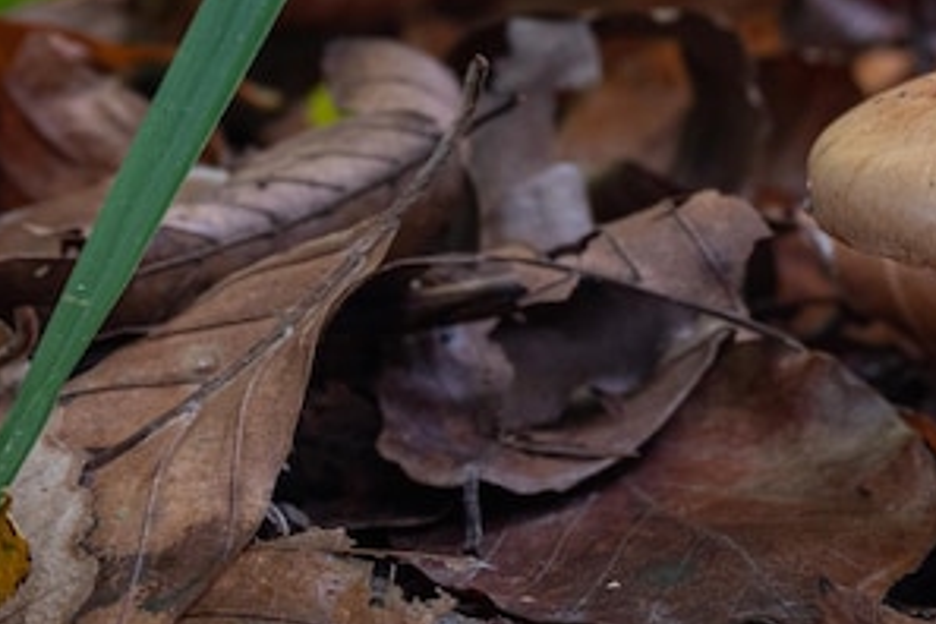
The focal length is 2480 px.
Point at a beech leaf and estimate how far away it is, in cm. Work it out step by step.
Position in the image: (729, 512)
Endpoints: (445, 581), (918, 449)
Size in the image = sqrt((918 - 445)^2 + (581 - 449)^2) = 491 px
Actual size ≈ 5.3 cm
Depth = focal length * actual size / size in the image = 2480 * 5.3 / 491 = 26.8 cm
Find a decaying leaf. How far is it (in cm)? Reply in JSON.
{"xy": [171, 458], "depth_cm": 24.8}
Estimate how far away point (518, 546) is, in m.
0.27
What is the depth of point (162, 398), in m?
0.26
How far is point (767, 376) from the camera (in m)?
0.29
